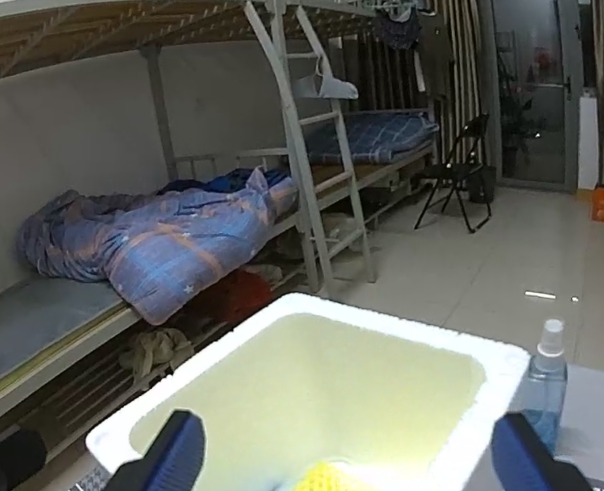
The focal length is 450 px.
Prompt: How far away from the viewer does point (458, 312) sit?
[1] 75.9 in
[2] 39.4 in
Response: [1]

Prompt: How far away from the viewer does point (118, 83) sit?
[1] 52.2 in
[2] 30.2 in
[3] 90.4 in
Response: [3]

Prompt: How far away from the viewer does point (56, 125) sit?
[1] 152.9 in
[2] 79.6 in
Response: [2]

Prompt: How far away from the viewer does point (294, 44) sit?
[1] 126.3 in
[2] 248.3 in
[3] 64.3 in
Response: [1]

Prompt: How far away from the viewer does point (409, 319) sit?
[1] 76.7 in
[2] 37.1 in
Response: [1]

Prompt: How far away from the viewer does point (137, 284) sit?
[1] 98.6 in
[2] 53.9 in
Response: [2]

